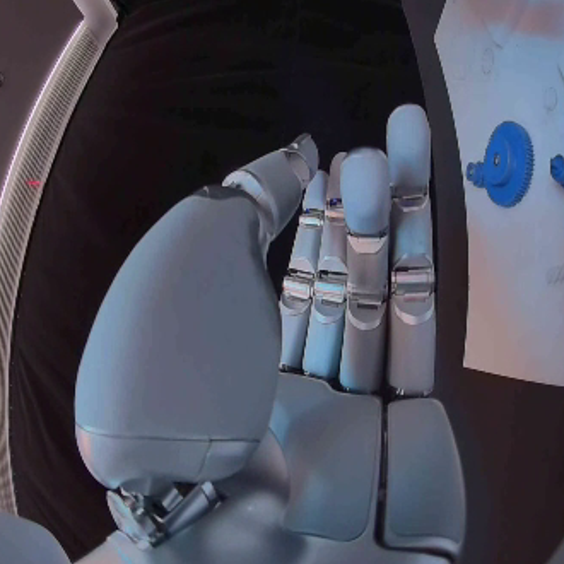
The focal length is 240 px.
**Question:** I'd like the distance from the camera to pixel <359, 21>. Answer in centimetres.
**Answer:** 64 cm

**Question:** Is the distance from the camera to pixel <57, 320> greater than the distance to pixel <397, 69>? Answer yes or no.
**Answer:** yes

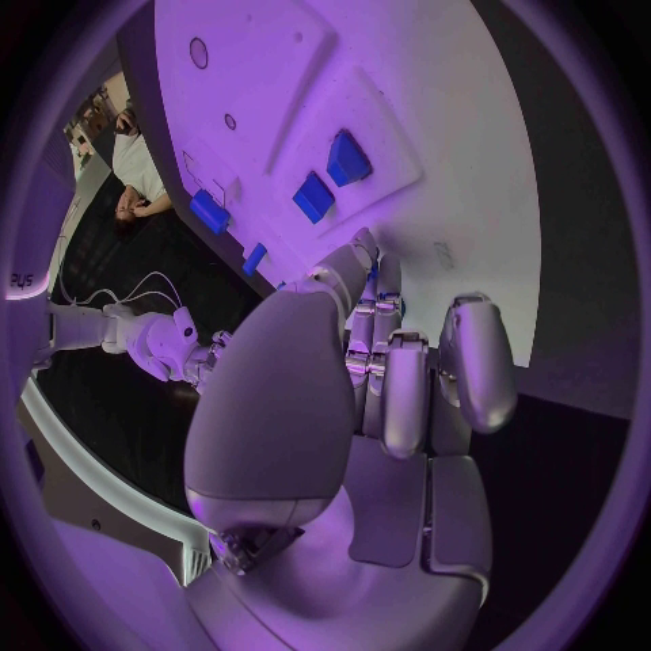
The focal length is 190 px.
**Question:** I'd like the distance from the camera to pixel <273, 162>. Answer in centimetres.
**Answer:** 12 cm

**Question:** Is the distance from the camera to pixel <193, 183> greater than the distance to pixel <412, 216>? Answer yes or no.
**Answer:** yes

